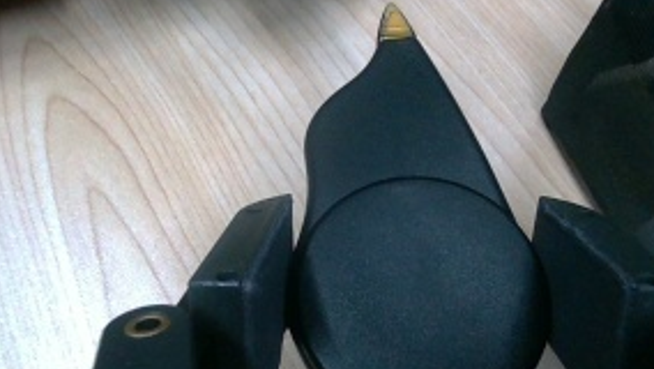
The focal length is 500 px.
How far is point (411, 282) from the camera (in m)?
0.09
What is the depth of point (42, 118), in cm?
16.0
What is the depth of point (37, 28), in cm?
17.7
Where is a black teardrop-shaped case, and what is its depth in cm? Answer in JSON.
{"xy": [420, 319], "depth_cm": 8.6}
